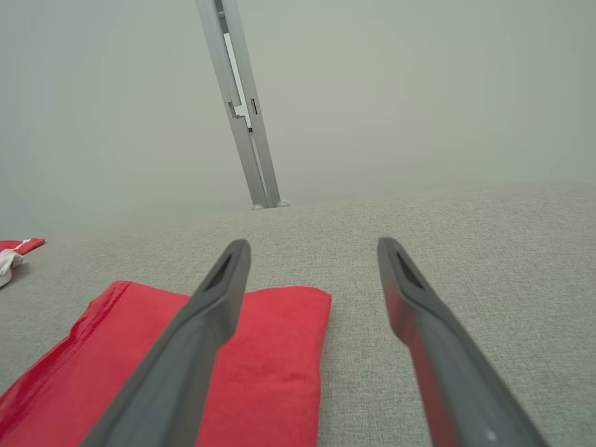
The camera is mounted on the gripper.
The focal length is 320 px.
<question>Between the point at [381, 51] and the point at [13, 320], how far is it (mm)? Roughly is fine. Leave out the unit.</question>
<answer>743</answer>
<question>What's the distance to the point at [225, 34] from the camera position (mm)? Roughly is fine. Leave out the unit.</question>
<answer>678</answer>
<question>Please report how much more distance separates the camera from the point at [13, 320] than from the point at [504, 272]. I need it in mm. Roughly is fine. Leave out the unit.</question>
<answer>72</answer>
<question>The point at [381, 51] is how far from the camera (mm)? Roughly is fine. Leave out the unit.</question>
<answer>652</answer>
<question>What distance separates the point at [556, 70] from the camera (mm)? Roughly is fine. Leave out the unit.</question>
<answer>632</answer>
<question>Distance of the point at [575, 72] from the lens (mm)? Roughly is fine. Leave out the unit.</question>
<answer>628</answer>
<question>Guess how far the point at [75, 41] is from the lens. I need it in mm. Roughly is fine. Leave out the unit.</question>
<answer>706</answer>
